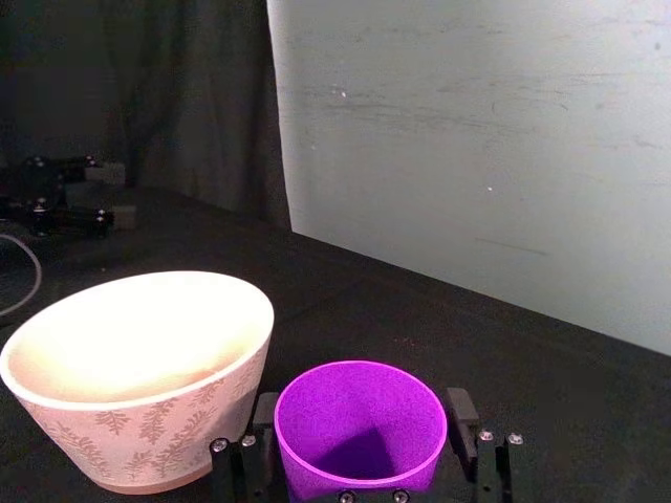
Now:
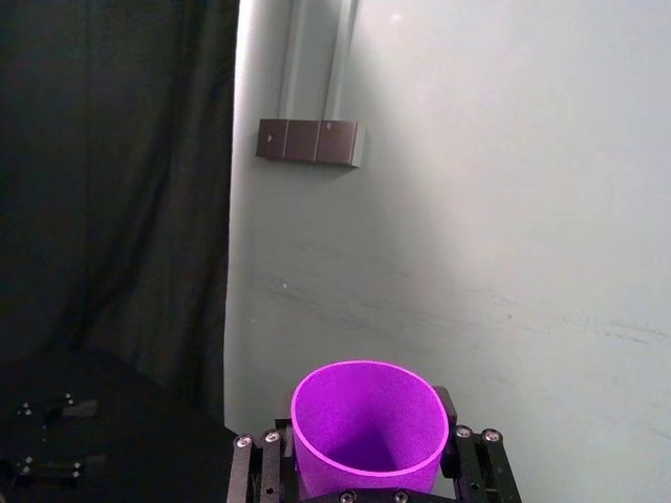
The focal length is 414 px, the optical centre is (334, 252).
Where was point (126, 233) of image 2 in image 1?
[155, 47]
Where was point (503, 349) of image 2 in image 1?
[644, 99]
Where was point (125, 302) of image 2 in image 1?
[171, 134]
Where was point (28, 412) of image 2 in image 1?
[41, 164]
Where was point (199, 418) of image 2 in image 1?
[260, 224]
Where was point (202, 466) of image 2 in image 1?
[265, 256]
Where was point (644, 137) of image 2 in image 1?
out of view
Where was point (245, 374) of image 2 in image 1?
[312, 210]
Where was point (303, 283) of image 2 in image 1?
[365, 84]
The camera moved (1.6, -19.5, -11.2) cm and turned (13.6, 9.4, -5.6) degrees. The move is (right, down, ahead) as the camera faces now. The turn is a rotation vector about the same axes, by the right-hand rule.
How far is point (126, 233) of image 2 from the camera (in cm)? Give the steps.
In image 1: (155, 47)
Lens distortion: small
Corrected for the turn = (155, 47) rotated by (-13.6, -9.4, 5.6) degrees = (105, 128)
Shift in y = 128 - 233 = -105 px
Pixels from centre = 128 - 252 = -124 px
Depth = (focal length * move down - pixels from centre * move ahead) / shift = (414 * (-19.5) - (-124) * (-11.2)) / (-105) = (-8073 - 1388.8) / (-105) = -9461.8 / (-105) = 90.1 cm
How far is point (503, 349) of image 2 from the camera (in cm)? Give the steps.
In image 1: (644, 99)
Lens distortion: small
Corrected for the turn = (644, 99) rotated by (-13.6, -9.4, 5.6) degrees = (545, 236)
Shift in y = 236 - 349 = -113 px
Pixels from centre = 236 - 252 = -16 px
Depth = (focal length * move down - pixels from centre * move ahead) / shift = (414 * (-19.5) - (-16) * (-11.2)) / (-113) = (-8073 - 179.2) / (-113) = -8252.2 / (-113) = 73.0 cm
